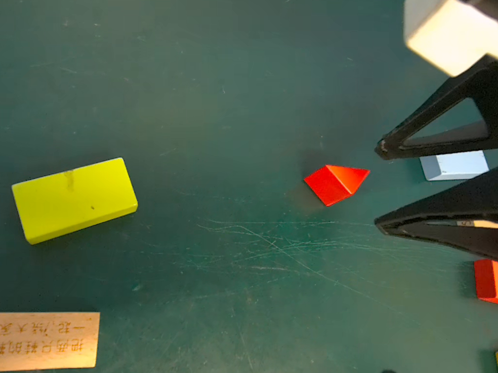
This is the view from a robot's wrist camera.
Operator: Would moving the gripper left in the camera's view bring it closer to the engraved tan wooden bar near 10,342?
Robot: yes
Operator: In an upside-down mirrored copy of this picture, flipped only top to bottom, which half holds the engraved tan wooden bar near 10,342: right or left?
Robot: left
